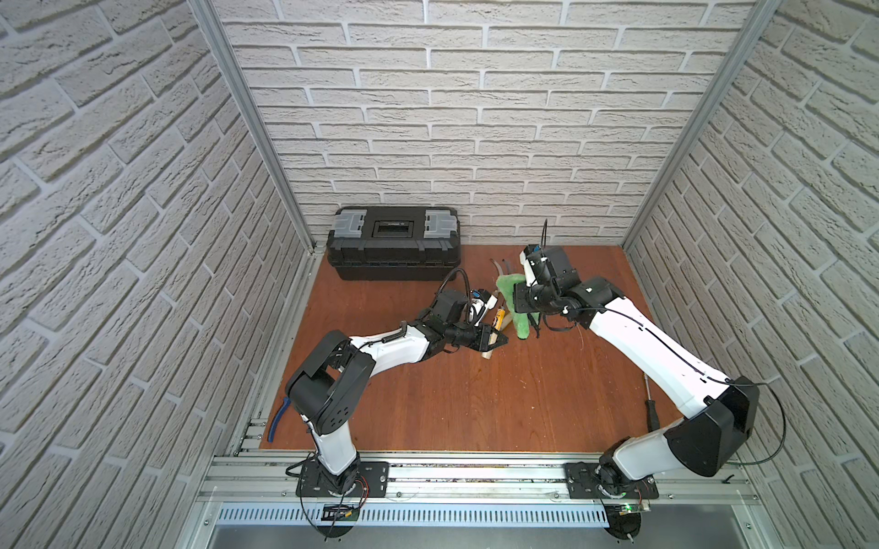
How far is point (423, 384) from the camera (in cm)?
90.0
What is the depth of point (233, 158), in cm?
83.0
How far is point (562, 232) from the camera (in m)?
1.24
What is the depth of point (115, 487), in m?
0.55
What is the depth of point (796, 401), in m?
0.65
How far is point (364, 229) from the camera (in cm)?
102.9
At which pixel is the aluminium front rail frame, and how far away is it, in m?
(423, 489), 0.745 m
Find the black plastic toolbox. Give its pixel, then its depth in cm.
(364, 243), 99.6 cm
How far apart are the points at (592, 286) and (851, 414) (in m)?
0.49
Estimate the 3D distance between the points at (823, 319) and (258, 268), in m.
1.28
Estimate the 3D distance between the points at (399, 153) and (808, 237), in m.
0.95
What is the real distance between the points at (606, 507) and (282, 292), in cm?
106.7
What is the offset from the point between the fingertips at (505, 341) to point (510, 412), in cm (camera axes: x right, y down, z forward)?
1.5, 18.6, 1.5
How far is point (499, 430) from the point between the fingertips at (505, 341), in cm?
22.2
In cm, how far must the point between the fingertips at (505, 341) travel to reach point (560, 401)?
22.6
